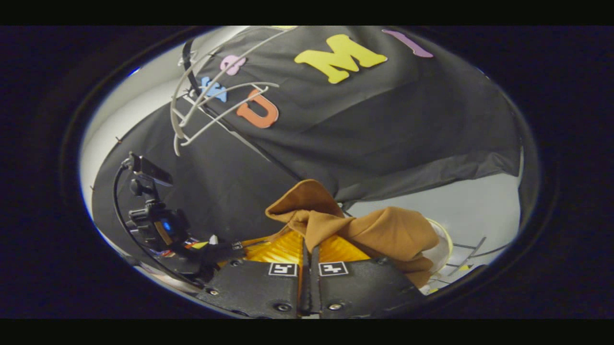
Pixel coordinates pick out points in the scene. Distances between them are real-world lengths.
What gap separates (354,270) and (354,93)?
756 millimetres

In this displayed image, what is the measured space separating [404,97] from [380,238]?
746 millimetres

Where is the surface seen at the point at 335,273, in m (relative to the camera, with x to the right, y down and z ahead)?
(0.015, 0.058, 0.064)

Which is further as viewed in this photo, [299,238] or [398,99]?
[398,99]

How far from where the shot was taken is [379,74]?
0.48 m

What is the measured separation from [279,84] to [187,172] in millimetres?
1029

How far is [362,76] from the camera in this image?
520 mm

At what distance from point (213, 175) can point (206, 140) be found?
298mm

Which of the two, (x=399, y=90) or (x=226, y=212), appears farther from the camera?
(x=226, y=212)

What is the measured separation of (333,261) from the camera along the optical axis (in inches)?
3.29

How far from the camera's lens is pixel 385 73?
1.503 ft

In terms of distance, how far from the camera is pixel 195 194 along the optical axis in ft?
3.40

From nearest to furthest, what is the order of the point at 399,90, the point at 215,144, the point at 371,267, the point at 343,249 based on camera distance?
1. the point at 371,267
2. the point at 343,249
3. the point at 399,90
4. the point at 215,144

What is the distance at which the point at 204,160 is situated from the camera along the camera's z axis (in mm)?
908

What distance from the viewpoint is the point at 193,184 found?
1.02 metres

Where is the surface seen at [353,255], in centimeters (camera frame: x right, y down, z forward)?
(3.1, 6.2, 8.9)

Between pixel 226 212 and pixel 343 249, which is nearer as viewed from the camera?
pixel 343 249

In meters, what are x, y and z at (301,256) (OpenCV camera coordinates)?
(-0.004, 0.062, 0.091)

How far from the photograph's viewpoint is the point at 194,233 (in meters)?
0.89

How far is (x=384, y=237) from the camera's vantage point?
4.21 inches

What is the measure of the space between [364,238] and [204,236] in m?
1.29

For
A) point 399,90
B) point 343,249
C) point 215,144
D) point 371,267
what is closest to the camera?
point 371,267
